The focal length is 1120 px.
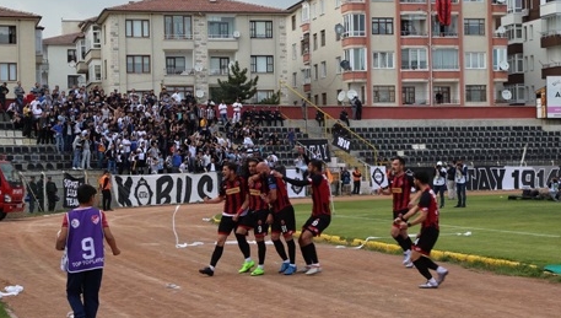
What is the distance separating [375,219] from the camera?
34015mm

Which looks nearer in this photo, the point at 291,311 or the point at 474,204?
the point at 291,311

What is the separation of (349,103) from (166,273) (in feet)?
196

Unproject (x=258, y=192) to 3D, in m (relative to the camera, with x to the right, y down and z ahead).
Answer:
(-0.38, 0.56, 18.98)

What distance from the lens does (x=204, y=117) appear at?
58611 millimetres

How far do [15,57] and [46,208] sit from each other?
1335 inches

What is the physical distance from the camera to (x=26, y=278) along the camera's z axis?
19454 millimetres

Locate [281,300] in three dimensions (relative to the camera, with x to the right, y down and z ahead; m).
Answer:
(0.02, 1.97, 15.59)

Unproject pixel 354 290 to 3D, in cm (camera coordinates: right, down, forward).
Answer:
(109, 195, 1652)

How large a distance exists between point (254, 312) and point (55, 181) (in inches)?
1332

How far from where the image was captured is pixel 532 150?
214 ft

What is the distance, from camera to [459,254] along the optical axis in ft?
68.9

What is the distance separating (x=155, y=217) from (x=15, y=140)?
14.8m

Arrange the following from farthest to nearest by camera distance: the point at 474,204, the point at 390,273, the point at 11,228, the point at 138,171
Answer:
1. the point at 138,171
2. the point at 474,204
3. the point at 11,228
4. the point at 390,273

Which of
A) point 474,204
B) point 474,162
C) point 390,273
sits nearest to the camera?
point 390,273

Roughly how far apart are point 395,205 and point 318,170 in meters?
2.69

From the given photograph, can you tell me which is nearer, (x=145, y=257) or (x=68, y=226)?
(x=68, y=226)

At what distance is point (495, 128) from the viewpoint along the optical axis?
69526mm

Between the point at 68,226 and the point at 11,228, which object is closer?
the point at 68,226

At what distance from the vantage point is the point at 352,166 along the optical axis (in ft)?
197

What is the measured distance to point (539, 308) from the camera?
1410cm

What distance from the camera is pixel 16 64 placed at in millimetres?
77357

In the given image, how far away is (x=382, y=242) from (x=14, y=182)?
19816 mm
